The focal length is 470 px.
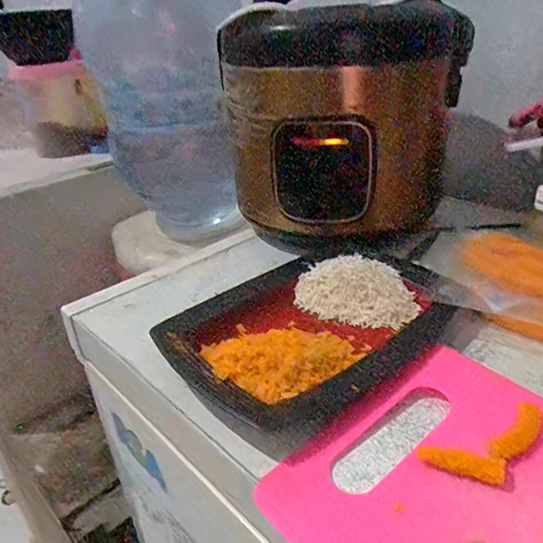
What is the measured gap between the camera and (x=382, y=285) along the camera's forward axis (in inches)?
17.19

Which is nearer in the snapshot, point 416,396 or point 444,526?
point 444,526

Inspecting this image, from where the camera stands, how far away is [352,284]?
0.441 metres

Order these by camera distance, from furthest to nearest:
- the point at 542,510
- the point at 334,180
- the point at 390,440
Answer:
the point at 334,180 > the point at 390,440 > the point at 542,510

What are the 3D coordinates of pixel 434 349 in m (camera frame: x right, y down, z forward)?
(0.127, 0.061, 0.371)

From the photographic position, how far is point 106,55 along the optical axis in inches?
25.94

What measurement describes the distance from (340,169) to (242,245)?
0.152 m

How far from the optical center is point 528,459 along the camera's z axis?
28.3 centimetres

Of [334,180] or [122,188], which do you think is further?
[122,188]

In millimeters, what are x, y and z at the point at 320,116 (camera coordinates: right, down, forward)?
(51, -163, 497)

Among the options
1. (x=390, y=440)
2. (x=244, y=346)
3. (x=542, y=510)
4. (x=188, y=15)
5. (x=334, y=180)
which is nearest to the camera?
(x=542, y=510)

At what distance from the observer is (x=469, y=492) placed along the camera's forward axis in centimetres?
27.2

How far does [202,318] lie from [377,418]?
170 millimetres

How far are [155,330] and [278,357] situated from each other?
0.111m

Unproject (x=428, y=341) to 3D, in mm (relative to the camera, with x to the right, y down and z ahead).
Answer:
(125, 56, 378)

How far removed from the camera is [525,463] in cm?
28.2

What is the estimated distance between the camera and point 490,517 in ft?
0.857

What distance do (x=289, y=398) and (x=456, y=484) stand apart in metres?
0.113

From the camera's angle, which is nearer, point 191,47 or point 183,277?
point 183,277

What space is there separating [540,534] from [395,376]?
0.128 m

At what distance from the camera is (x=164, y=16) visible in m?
0.732

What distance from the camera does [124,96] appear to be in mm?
761

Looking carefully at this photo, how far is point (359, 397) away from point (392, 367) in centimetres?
4.1
